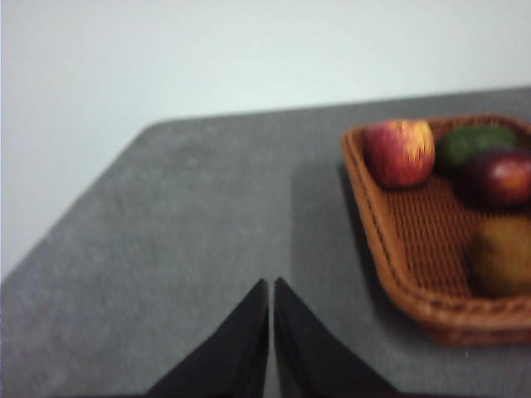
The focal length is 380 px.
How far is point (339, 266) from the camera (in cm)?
33.1
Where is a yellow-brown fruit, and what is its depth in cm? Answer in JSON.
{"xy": [502, 254], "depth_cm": 25.4}
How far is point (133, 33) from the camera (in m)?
0.658
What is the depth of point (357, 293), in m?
0.303
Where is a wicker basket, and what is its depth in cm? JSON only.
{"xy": [390, 240], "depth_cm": 26.1}
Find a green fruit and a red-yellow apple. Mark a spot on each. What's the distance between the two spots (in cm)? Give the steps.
Green fruit: at (472, 142), depth: about 38.2 cm
Red-yellow apple: at (401, 152), depth: about 37.3 cm
Difference in the image plane: about 7.5 cm
Depth difference = 38.2 - 37.3 = 0.9 cm
Straight-line distance = sqrt(difference in the image plane^2 + depth difference^2) = sqrt(7.5^2 + 0.9^2) = 7.6 cm
